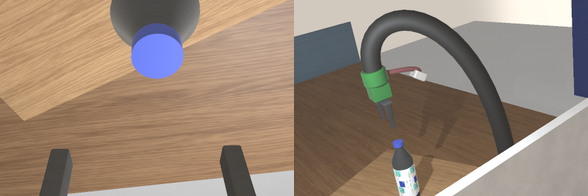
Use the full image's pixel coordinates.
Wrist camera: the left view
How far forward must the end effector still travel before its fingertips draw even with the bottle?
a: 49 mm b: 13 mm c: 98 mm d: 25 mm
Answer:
c
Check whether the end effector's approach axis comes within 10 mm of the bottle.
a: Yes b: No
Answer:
b
